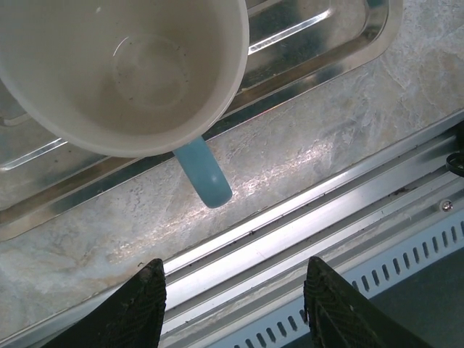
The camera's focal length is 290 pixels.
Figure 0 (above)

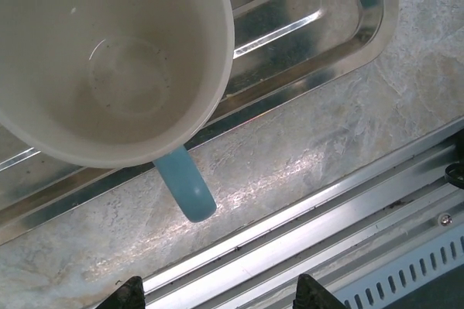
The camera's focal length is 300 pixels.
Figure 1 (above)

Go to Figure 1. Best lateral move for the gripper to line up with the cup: left.
